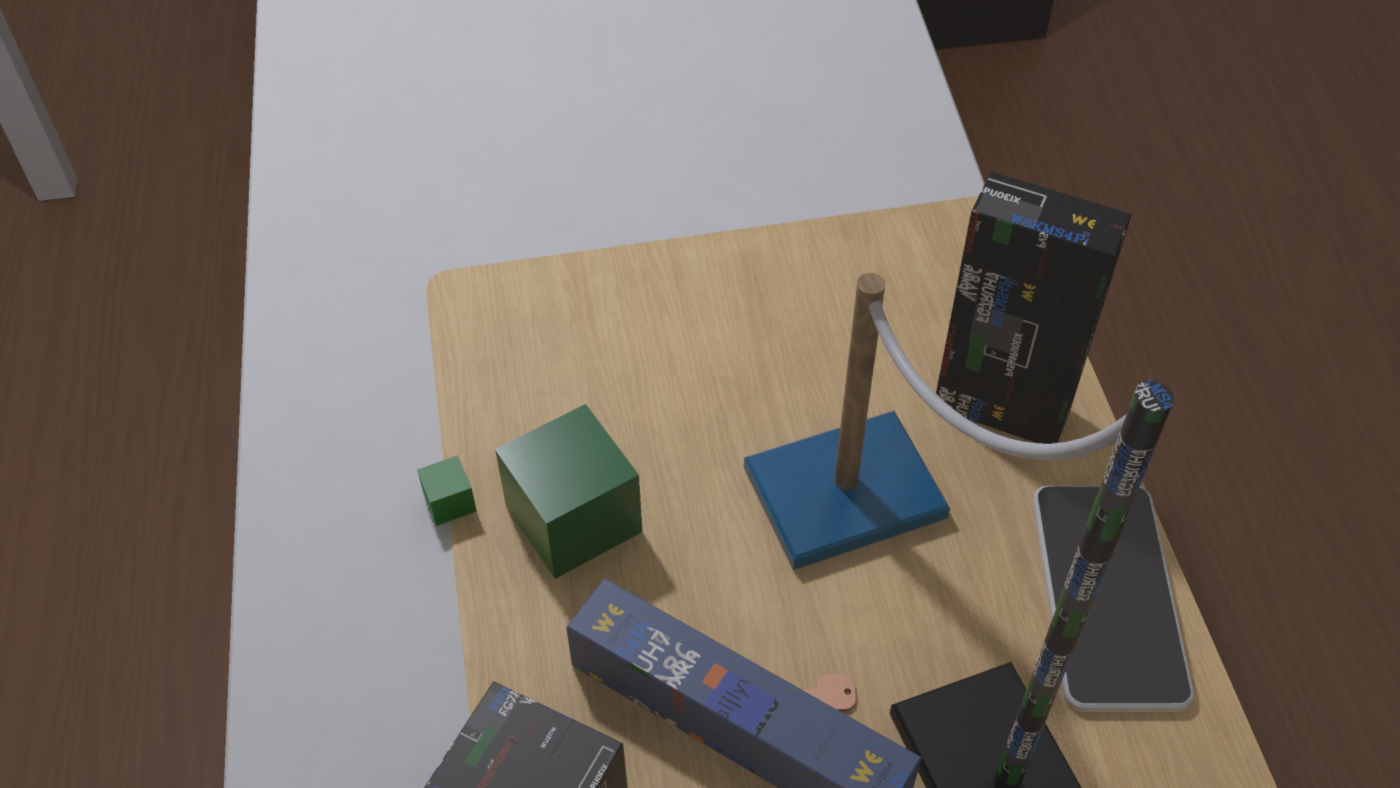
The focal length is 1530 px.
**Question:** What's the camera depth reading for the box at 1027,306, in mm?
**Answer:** 873

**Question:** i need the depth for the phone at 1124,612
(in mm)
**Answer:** 879

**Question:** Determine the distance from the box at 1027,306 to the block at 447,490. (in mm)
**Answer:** 356

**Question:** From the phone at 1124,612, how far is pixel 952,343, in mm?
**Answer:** 187

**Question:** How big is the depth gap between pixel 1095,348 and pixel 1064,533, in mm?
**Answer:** 1151

